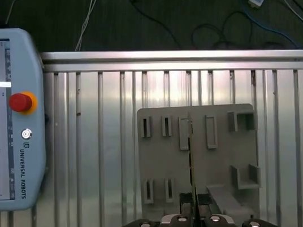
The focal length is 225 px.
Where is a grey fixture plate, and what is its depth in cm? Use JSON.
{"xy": [170, 165], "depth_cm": 39.3}
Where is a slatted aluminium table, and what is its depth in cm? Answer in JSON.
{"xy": [294, 149], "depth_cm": 40.8}
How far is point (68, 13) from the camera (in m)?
1.25
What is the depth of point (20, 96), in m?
0.34
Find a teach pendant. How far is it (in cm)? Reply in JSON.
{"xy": [20, 120], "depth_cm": 35.6}
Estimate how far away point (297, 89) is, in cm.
41.5
